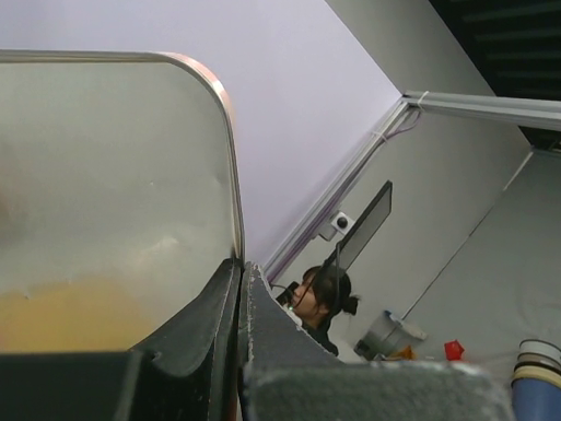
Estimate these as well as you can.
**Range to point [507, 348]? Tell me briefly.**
The distance between the lens and point [507, 348] is 278.2 cm.

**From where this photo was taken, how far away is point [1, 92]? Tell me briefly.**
The distance between the lens and point [1, 92] is 14.3 cm.

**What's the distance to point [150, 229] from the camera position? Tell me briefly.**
Point [150, 229] appears at a camera distance of 16.2 cm.

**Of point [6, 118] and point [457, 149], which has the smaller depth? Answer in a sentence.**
In this photo, of point [6, 118] and point [457, 149], the one closer to the camera is point [6, 118].

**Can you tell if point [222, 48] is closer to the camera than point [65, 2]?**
Nope.

